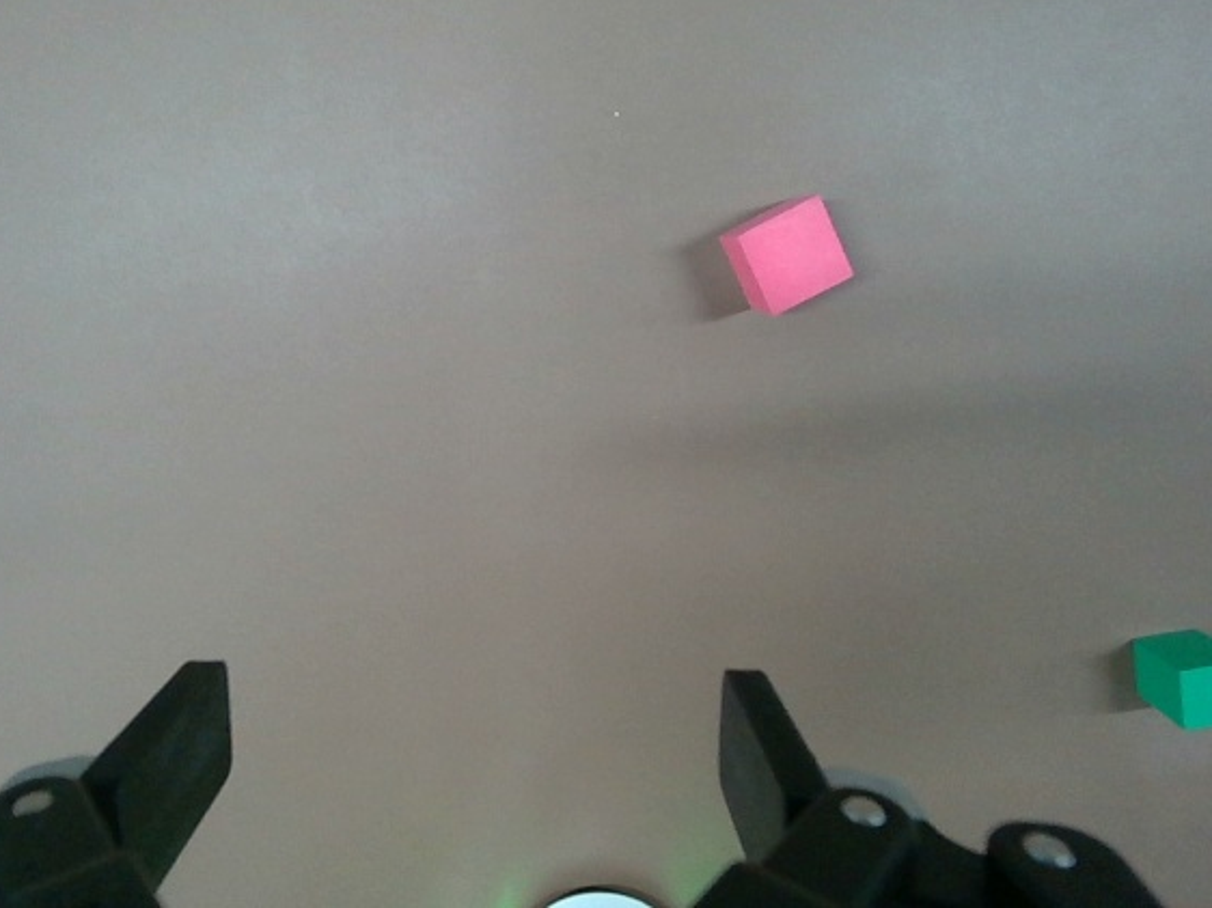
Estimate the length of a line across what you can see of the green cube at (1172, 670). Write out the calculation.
Real size ~ 6.5 cm
Edge pixels: (1172, 633), (1172, 719)
Apparent size = 719 - 633 = 86 px
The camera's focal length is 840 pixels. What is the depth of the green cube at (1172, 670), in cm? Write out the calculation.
Depth = focal length * real size / apparent size = 840 * 6.5 / 86 = 63.5 cm
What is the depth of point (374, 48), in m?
0.589
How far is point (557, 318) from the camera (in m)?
0.622
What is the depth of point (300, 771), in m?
0.702
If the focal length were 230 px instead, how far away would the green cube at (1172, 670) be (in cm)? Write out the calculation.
Depth = focal length * real size / apparent size = 230 * 6.5 / 86 = 17.4 cm
